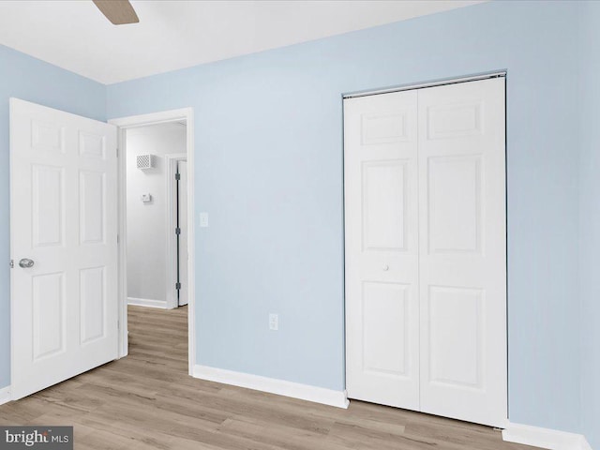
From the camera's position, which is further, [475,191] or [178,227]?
[178,227]

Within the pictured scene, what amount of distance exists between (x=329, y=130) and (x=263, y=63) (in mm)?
753

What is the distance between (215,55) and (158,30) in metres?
0.47

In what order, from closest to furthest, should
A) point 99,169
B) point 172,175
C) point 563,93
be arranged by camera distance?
1. point 563,93
2. point 99,169
3. point 172,175

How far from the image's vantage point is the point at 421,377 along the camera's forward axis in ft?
7.71

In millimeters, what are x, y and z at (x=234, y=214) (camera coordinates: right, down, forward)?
(-501, -83, 2844)

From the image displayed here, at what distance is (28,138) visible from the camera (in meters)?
2.58

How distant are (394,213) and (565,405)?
1395 mm

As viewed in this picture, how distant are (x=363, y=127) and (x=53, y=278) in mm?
2505

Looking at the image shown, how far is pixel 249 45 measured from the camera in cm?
265

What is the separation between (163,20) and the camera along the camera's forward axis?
2307 mm

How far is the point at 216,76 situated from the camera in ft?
9.51

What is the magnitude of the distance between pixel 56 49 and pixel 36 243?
141 centimetres

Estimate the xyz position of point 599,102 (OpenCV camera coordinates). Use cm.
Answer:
(140, -57, 172)

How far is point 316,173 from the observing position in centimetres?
257

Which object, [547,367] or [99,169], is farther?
[99,169]

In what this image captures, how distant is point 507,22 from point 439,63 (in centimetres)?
40

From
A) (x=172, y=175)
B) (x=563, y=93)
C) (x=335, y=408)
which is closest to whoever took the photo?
(x=563, y=93)

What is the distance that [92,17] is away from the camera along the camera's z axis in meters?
2.26

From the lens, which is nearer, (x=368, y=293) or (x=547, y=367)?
(x=547, y=367)

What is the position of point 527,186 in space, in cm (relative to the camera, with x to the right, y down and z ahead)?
(126, -22, 206)

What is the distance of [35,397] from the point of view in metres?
2.60

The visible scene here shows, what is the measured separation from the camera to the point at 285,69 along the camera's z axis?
2670mm
